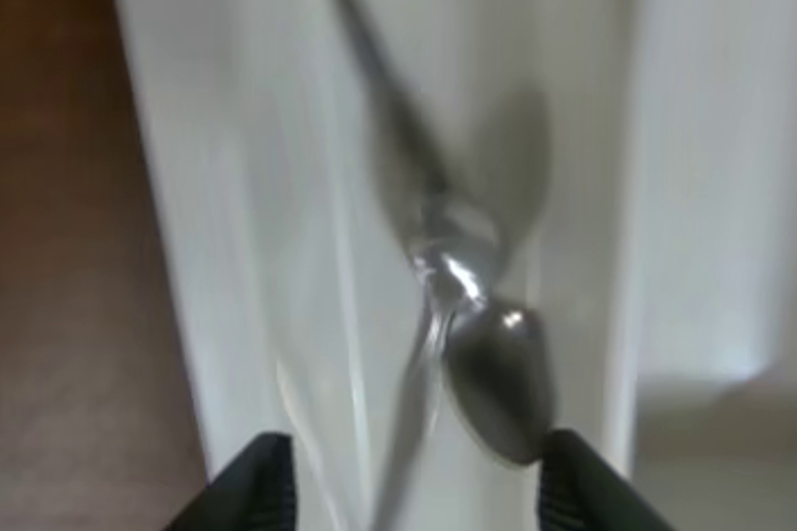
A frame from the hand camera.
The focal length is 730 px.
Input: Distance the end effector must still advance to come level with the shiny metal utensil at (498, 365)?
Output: The shiny metal utensil at (498, 365) is 9.8 cm ahead.
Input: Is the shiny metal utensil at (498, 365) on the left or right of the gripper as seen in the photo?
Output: The shiny metal utensil at (498, 365)? right.
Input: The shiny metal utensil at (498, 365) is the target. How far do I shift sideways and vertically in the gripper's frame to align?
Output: In the gripper frame, pointing the fingers straight at the shiny metal utensil at (498, 365) calls for a shift of 2.2 cm right and 6.0 cm down.
